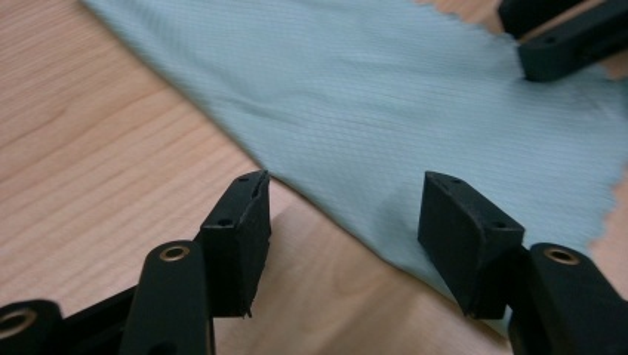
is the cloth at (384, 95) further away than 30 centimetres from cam no
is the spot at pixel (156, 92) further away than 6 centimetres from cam yes
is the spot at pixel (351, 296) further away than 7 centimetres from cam yes
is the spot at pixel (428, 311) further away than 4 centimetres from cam yes
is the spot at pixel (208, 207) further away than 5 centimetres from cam yes
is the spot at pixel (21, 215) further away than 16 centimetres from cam no
